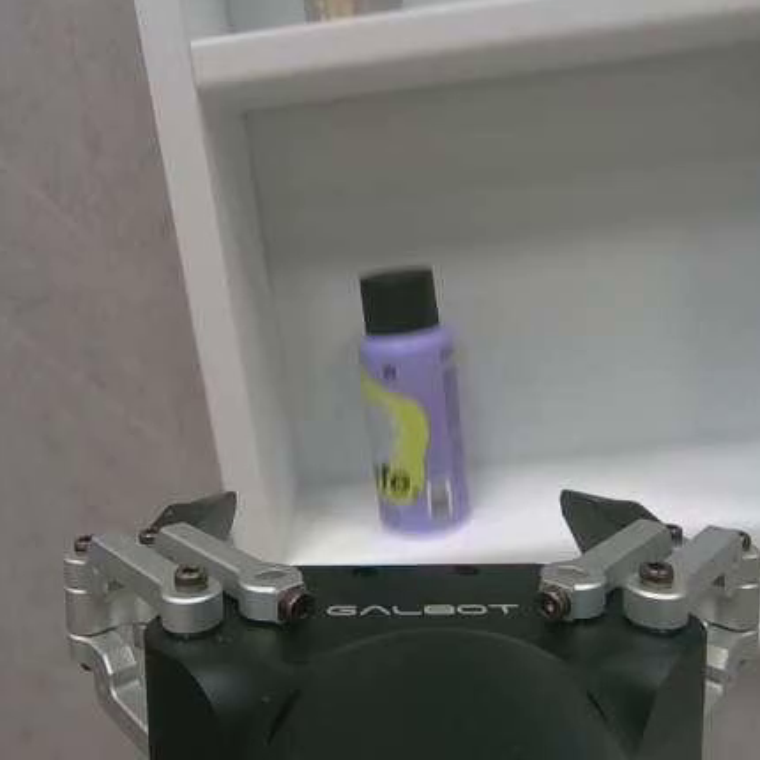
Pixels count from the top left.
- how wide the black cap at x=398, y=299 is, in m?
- It measures about 0.033 m.
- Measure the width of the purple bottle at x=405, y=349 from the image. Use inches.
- Best guess: 1.6 in.
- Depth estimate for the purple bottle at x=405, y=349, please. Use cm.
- It's about 30.1 cm away.
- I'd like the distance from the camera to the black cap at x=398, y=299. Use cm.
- About 30.1 cm.
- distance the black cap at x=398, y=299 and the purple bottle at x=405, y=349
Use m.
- Around 0.022 m.
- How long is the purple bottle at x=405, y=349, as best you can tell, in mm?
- It measures roughly 118 mm.
